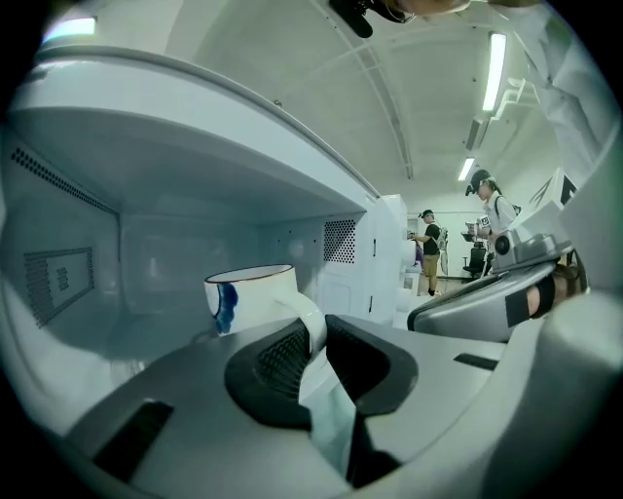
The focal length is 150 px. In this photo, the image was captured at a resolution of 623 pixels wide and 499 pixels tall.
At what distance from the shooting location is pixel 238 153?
0.063 metres

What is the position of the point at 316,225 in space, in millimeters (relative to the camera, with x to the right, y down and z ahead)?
(5, -33, 218)

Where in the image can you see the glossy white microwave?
(194,146)

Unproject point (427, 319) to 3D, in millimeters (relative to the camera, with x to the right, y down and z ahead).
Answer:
(66, 41, 67)

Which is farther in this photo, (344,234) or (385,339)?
(344,234)

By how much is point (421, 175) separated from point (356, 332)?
5.831 metres

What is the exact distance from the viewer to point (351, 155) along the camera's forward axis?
3547 mm

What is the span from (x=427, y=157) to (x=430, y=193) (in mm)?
1331

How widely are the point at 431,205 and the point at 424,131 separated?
8.373 ft

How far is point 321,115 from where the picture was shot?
2300mm

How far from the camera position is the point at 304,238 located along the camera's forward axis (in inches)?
9.22

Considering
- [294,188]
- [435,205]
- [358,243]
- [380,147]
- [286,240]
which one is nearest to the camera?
[294,188]

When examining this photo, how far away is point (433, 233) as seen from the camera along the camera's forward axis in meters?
2.230

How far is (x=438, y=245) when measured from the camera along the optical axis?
222.7 cm

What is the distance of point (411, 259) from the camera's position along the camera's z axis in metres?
0.200

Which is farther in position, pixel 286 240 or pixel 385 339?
pixel 286 240

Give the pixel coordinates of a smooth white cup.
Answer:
(247, 298)

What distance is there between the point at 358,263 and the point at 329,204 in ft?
0.272

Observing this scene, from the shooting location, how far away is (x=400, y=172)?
4070 mm
